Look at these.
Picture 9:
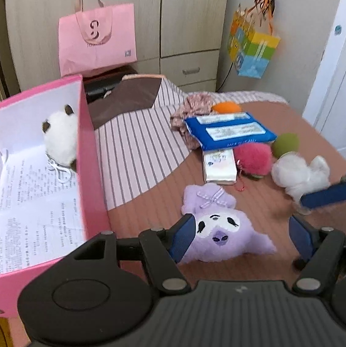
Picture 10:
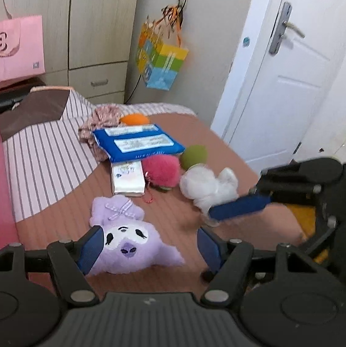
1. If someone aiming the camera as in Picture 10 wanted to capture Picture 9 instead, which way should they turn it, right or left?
left
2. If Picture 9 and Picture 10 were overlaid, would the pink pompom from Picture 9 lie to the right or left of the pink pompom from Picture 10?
right
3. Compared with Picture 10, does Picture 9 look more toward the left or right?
left
